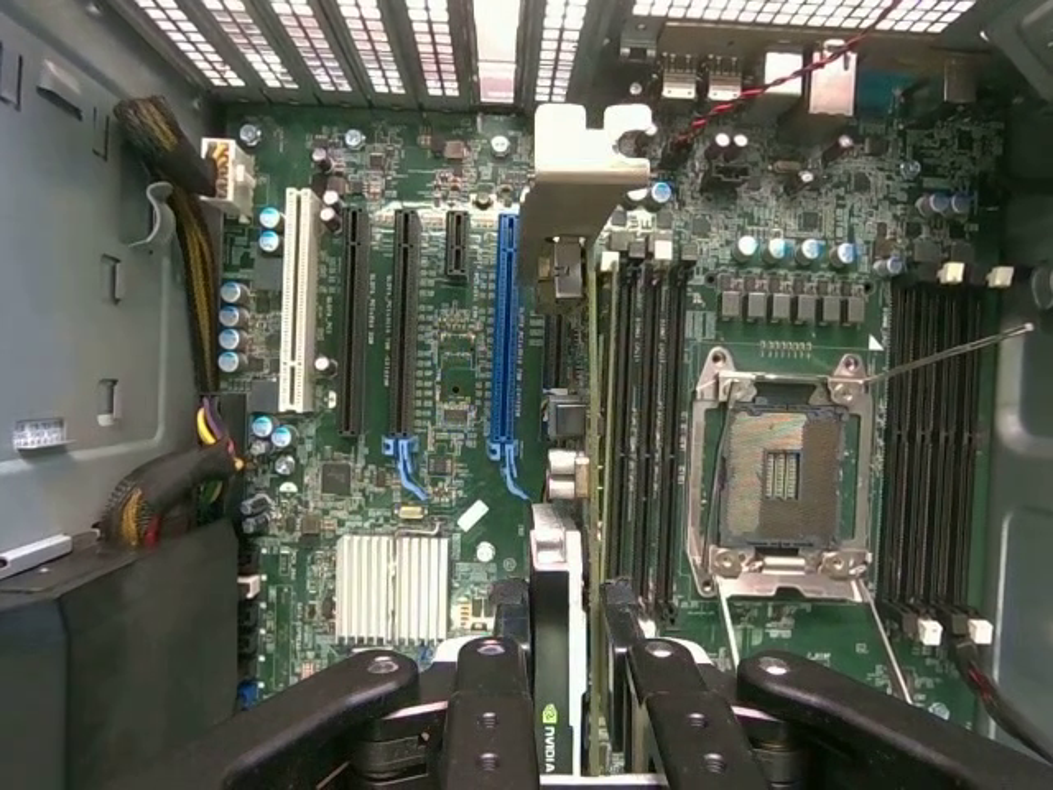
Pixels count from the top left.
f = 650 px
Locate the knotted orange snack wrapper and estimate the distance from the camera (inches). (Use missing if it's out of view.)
missing
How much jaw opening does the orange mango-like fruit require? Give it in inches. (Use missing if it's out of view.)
missing
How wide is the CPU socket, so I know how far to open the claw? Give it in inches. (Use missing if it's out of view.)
About 3.0 in.
